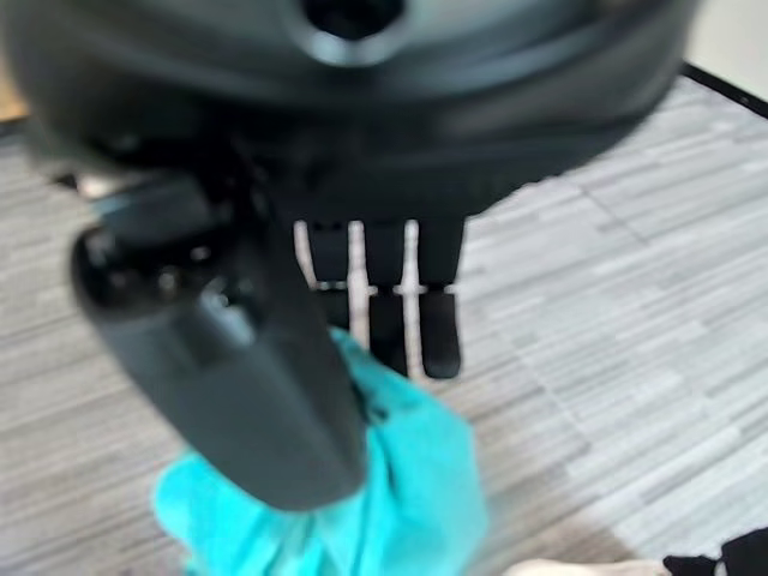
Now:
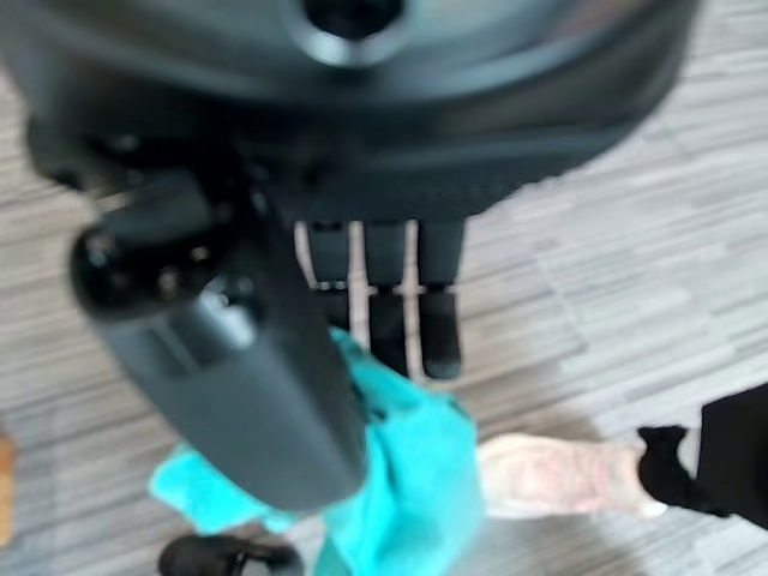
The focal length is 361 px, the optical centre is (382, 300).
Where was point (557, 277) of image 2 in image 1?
[544, 373]
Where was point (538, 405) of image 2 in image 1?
[552, 521]
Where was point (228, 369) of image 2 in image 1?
on the gripper
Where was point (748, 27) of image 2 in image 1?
[672, 121]
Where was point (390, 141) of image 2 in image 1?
on the gripper
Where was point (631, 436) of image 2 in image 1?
[658, 545]
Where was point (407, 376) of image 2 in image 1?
on the gripper
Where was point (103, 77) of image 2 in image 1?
on the gripper
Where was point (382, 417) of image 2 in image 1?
moved
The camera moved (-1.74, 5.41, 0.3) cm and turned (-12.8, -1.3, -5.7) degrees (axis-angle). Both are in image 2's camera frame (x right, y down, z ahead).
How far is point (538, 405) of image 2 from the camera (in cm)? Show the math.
Same point in image 1: (552, 521)
Lens distortion: small
Corrected for the turn = (552, 521) rotated by (12.8, 1.3, 5.7) degrees = (527, 438)
Disparity in y = 438 - 405 = 33 px
Pixels from centre = 438 - 300 = 138 px
Depth = (focal length · move down - pixels from centre · move ahead) / disparity = (361 · 5.41 - 138 · 0.3) / 33 = (1953.01 - 41.4) / 33 = 1911.61 / 33 = 57.9 cm
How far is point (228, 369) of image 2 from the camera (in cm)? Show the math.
Same point in image 1: it moves with the camera, so can't triangulate
Depth ≈ 6.1 cm
